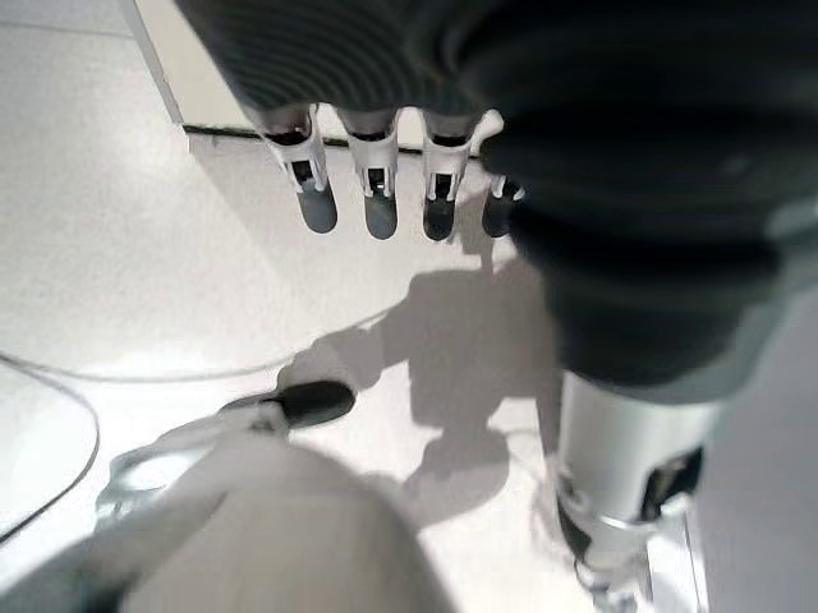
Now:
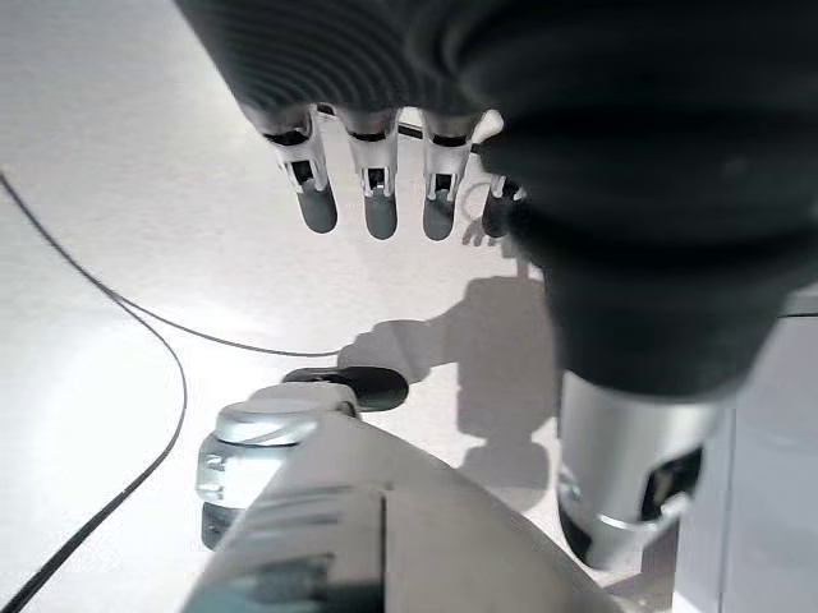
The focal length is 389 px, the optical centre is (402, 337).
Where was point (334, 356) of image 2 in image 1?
[273, 379]
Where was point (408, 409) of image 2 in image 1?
[356, 415]
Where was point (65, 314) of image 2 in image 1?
out of view
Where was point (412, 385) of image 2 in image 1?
[361, 391]
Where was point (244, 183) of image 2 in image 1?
[138, 220]
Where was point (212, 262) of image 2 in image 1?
[117, 307]
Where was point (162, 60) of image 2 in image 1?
[27, 111]
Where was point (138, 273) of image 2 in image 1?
[36, 334]
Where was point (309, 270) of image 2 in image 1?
[225, 296]
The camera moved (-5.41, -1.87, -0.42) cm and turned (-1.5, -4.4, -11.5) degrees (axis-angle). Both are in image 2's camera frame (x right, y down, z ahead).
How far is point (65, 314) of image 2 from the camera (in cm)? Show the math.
Match in image 1: out of view, so can't triangulate
Depth ≈ 52.3 cm
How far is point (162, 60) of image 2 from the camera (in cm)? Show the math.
Match in image 1: (27, 111)
Lens distortion: small
With the camera's turn undone = (27, 111) rotated by (1.5, 4.4, 11.5) degrees = (124, 47)
Parallax in x = 124 - 162 = -38 px
Pixels from centre = 124 - 402 = -278 px
Depth = (focal length · move right - pixels from centre · move ahead) / parallax = (389 · (-5.41) - (-278) · (-0.42)) / (-38) = (-2104.49 - 116.76) / (-38) = -2221.25 / (-38) = 58.5 cm
